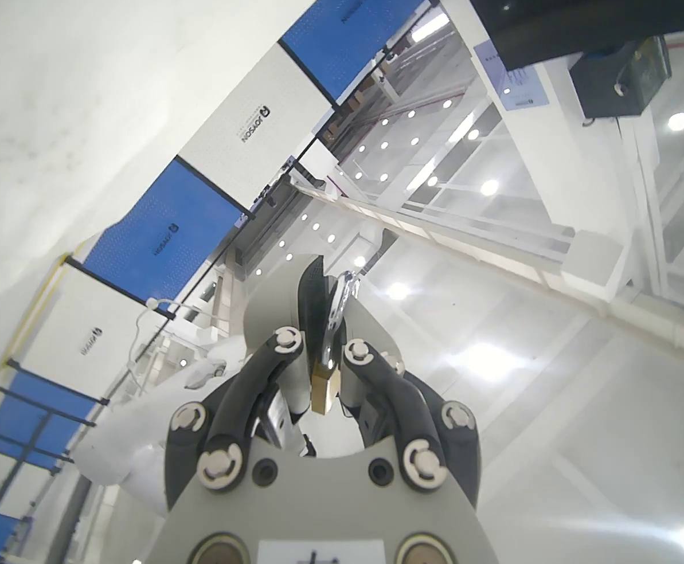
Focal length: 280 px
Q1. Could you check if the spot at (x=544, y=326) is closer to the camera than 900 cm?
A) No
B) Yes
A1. B) Yes

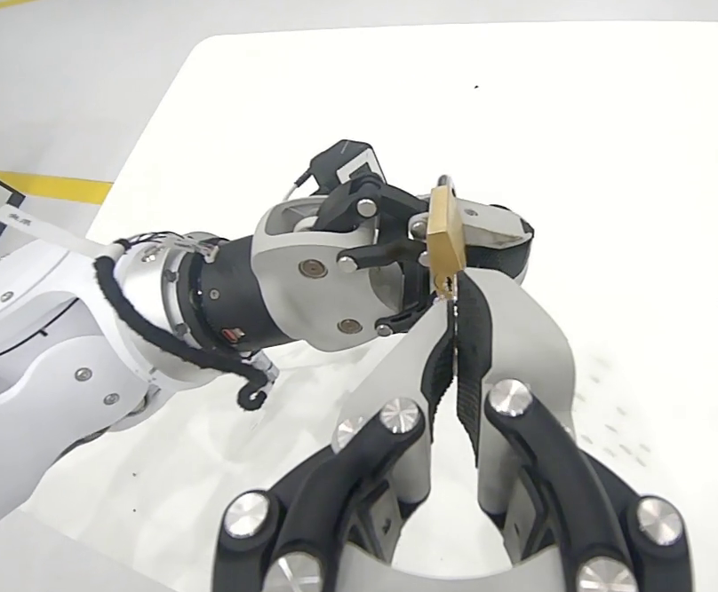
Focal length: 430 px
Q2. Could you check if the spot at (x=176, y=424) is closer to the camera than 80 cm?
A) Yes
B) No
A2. A) Yes

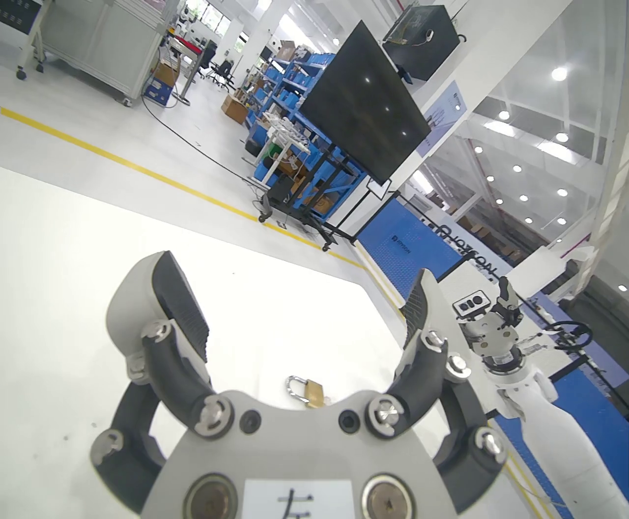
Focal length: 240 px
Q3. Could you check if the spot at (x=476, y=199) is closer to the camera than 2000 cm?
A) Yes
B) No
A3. A) Yes

